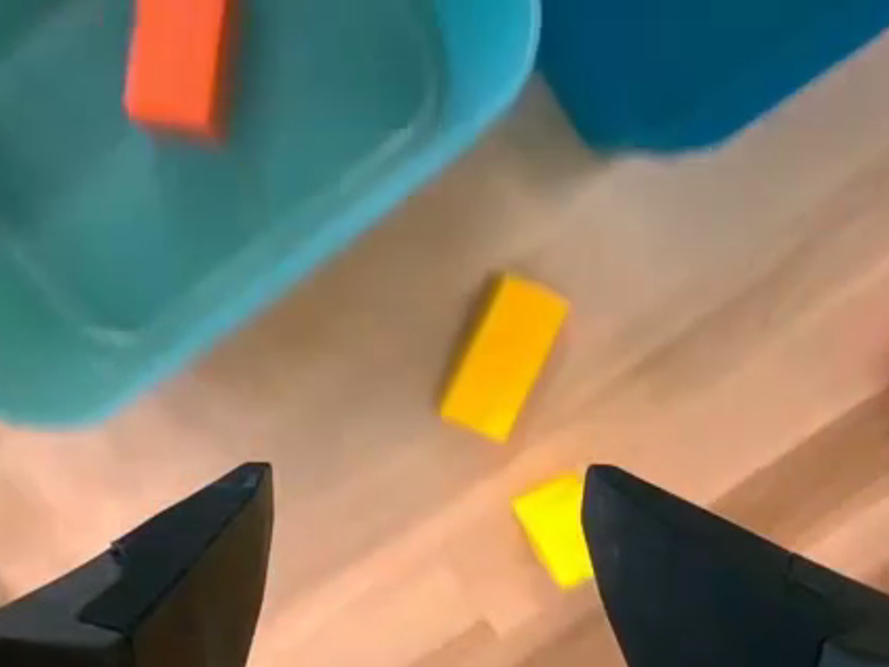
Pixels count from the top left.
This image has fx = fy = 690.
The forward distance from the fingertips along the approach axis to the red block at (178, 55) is 6 in.
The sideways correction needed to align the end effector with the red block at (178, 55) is 3 in to the left.
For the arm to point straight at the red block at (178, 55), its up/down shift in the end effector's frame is 3 in up.
